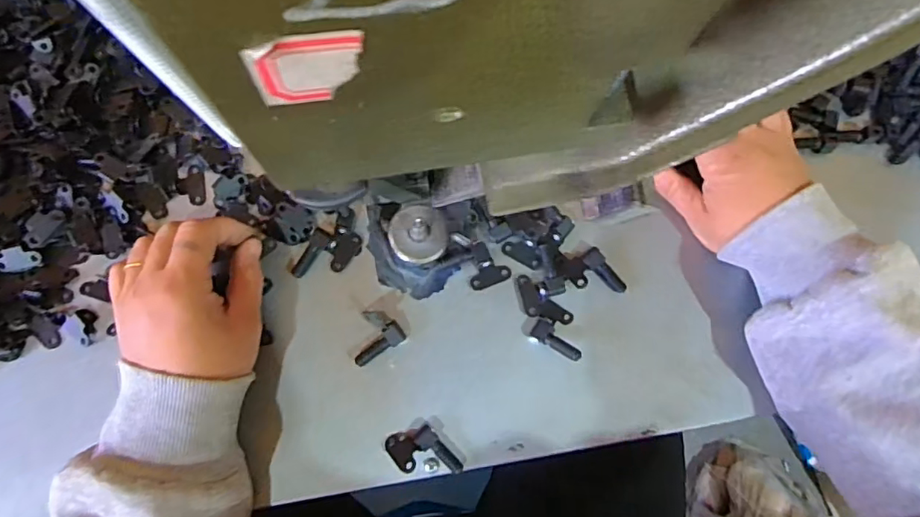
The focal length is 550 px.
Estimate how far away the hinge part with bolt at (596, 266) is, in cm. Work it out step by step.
Edge pixels: (562, 275), (624, 282)
Physical size ≈ 4.2 cm
Size in the image = √((624 − 562)² + (282 − 275)²) = 62 px
Distance from the camera = focal length × physical size / size in the image = 550 × 4.2 / 62 = 37.3 cm
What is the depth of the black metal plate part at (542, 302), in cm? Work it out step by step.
Edge pixels: (515, 279), (567, 324)
Physical size ≈ 4.7 cm
Size in the image = √((567 − 515)² + (324 − 279)²) = 69 px
Distance from the camera = focal length × physical size / size in the image = 550 × 4.7 / 69 = 37.5 cm
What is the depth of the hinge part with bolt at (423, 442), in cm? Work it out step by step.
Edge pixels: (385, 440), (463, 467)
Physical size ≈ 5.2 cm
Size in the image = √((463 − 385)² + (467 − 440)²) = 83 px
Distance from the camera = focal length × physical size / size in the image = 550 × 5.2 / 83 = 34.5 cm
